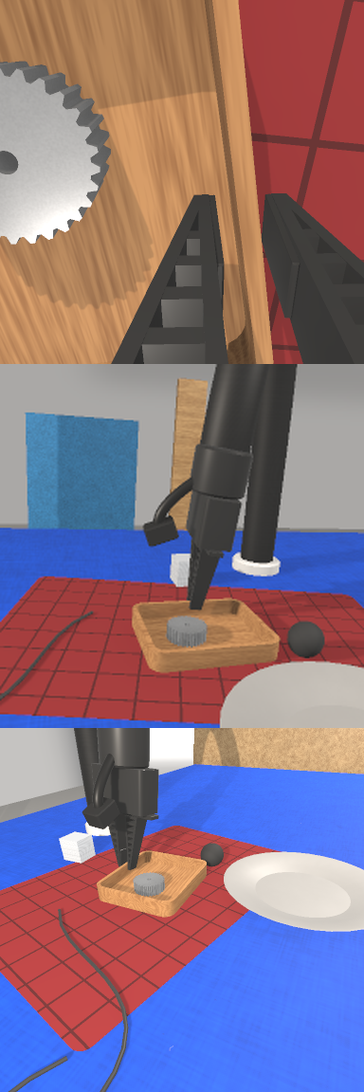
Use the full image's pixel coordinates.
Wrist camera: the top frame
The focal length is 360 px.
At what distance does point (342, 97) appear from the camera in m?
0.11

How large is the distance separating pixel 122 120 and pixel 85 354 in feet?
0.31

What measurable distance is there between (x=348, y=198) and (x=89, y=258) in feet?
0.30

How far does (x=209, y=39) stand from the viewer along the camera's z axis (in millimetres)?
100

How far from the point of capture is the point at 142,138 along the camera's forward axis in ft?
0.37

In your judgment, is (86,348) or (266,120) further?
(86,348)

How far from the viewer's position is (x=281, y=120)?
0.11 meters

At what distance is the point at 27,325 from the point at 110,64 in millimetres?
102

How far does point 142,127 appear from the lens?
0.363ft

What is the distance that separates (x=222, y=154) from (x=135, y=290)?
60mm

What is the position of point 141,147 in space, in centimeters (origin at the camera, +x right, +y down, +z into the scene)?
(-1.3, -1.1, 11.3)

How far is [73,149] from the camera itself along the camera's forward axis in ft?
0.31

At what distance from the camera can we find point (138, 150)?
113 mm

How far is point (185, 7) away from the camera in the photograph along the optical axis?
0.324ft

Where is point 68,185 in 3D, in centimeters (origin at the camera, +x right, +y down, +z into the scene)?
(-3.1, 0.1, 9.8)

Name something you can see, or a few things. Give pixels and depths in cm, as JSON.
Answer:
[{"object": "gear", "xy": [33, 138], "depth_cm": 9.4}, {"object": "tray", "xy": [141, 187], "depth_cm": 11.8}]
